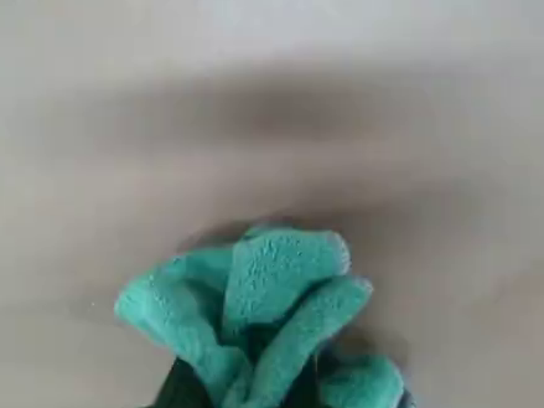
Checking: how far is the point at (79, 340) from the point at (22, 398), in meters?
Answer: Around 0.06 m.
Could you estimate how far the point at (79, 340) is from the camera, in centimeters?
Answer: Close to 26 cm.
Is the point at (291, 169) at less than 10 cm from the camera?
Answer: No.
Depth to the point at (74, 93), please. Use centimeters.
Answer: The camera is 21 cm from the point at (74, 93).
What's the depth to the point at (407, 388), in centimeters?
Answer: I'd say 25 cm.
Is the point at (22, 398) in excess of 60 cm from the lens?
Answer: No.
